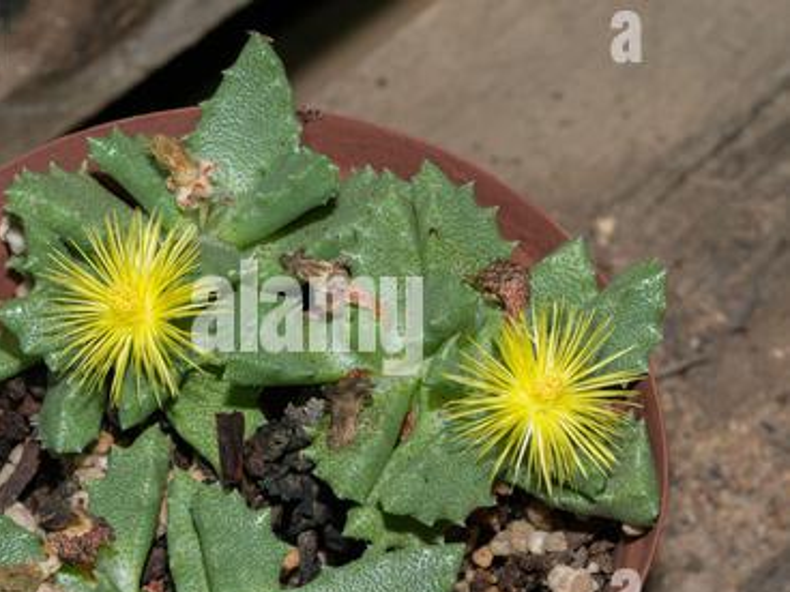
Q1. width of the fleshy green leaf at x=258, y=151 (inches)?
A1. 0.8in

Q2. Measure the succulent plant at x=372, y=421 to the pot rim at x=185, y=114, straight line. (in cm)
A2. 6.6cm

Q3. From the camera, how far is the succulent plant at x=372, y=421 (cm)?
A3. 32.3cm

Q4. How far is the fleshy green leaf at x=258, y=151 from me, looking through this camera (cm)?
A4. 34.2cm

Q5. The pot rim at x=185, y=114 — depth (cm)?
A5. 35.6cm

